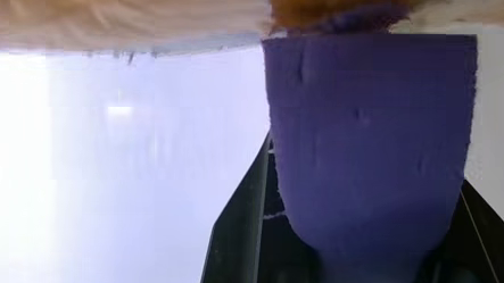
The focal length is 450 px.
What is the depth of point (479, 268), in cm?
6.1
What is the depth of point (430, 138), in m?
0.058
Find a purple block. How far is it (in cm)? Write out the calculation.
Pixel: (372, 108)
Opposite edges: (278, 169), (464, 163)
Size in the image = sqrt((464 - 278)^2 + (169 - 163)^2) = 186 px
True size ≈ 2.5 cm
Depth = focal length * true size / size in the image = 450 * 2.5 / 186 = 6.0 cm
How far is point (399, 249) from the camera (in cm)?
6.3
